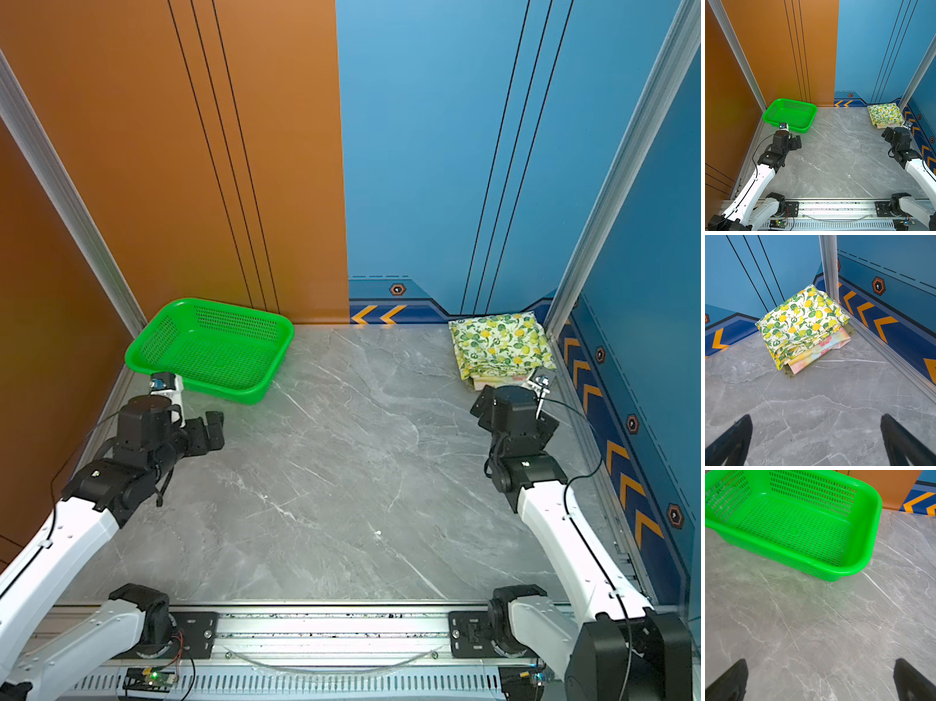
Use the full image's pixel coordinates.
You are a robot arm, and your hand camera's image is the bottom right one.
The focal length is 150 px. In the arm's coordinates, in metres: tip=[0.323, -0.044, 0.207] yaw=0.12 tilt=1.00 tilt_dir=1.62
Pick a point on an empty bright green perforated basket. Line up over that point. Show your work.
Empty bright green perforated basket: at (874, 526)
Where the gripper would land: (807, 673)
Error right in the image ~ 0.120 m
Error up in the image ~ 0.238 m
Image right, in the arm's axes = (cos(yaw), sin(yaw)) = (cos(0.12), sin(0.12)) = (0.993, 0.120)
Image up, in the arm's axes = (-sin(yaw), cos(yaw)) = (-0.120, 0.993)
Move = error right * image right + error up * image up = 0.120 * (0.993, 0.120) + 0.238 * (-0.120, 0.993) = (0.091, 0.251) m
New position = tip + move = (0.323, -0.044) + (0.091, 0.251) = (0.414, 0.207) m
Length of the move = sqrt(0.091**2 + 0.251**2) = 0.267 m
Lined up before moving (within 0.02 m)? 0.267 >= 0.02, so no
